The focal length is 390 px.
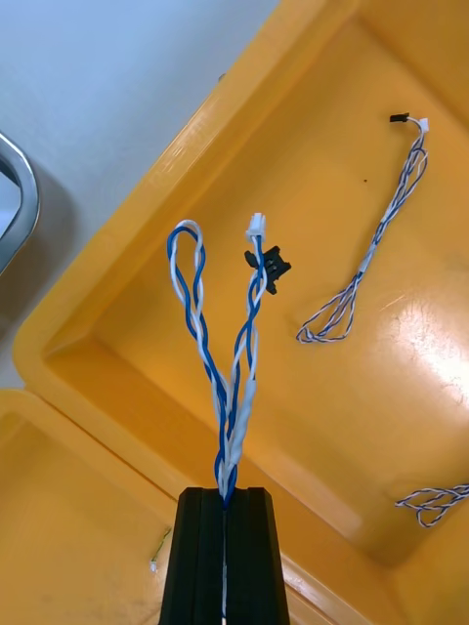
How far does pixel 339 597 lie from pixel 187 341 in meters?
0.185

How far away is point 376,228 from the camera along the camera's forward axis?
0.253 metres

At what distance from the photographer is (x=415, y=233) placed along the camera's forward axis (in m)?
0.253

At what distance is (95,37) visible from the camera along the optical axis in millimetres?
239

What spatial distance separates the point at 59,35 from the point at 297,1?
0.507 feet

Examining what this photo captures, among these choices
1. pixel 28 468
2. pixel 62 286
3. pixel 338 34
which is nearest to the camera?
pixel 62 286

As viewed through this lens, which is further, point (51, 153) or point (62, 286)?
point (51, 153)

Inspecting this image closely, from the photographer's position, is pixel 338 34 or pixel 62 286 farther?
pixel 338 34

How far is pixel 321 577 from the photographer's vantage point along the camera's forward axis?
234mm

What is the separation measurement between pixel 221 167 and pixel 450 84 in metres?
0.149

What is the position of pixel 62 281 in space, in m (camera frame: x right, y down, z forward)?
(-0.085, -0.016, 0.198)

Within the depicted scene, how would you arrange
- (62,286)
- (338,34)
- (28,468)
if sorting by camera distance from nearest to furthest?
(62,286), (338,34), (28,468)

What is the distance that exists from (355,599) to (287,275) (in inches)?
8.30

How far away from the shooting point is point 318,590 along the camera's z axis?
0.230 m

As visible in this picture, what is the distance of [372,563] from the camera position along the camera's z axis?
11.66 inches

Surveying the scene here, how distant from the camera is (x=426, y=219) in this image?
0.252 metres

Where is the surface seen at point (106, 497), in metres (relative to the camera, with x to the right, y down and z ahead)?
(-0.091, 0.140, 0.289)

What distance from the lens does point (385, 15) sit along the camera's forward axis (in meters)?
0.229

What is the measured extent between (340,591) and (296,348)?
0.153m

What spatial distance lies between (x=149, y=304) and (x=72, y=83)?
0.150 meters

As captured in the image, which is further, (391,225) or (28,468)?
(28,468)

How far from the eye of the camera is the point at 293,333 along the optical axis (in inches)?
10.48

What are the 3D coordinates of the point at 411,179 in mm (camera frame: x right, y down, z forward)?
(120, -86, 247)
